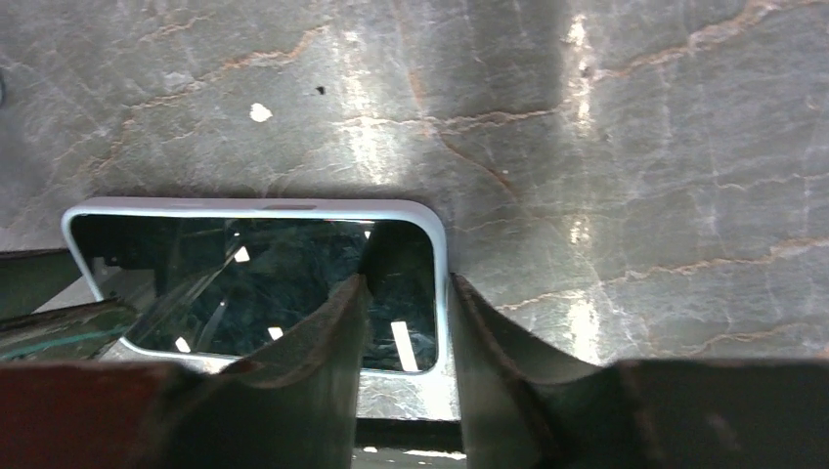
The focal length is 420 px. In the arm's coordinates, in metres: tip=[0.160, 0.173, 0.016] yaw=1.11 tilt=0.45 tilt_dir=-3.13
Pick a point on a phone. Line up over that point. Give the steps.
Phone: pixel (226, 266)
Going straight down, the gripper lands at: (409, 280)
Gap right in the picture ≈ -0.072 m
Gap up in the picture ≈ -0.001 m
Picture right, in the arm's axes = (cos(yaw), sin(yaw)) = (cos(1.11), sin(1.11)) = (0.445, 0.896)
Picture up, in the arm's axes = (-sin(yaw), cos(yaw)) = (-0.896, 0.445)
Move = gap right · picture right + gap up · picture up = -0.072 · (0.445, 0.896) + (-0.001) · (-0.896, 0.445) = (-0.031, -0.065) m
Target = tip + move = (0.160, 0.173) + (-0.031, -0.065) = (0.129, 0.108) m
Distance to move = √((-0.031)² + (-0.065)²) = 0.072 m
Lined up before moving (within 0.02 m)? 0.072 ≥ 0.02, so no
